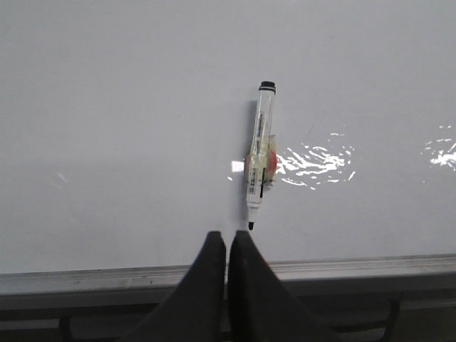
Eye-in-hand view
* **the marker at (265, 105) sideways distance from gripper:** 4 cm right
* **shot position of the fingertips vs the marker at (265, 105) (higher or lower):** lower
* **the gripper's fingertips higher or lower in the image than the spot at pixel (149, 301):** higher
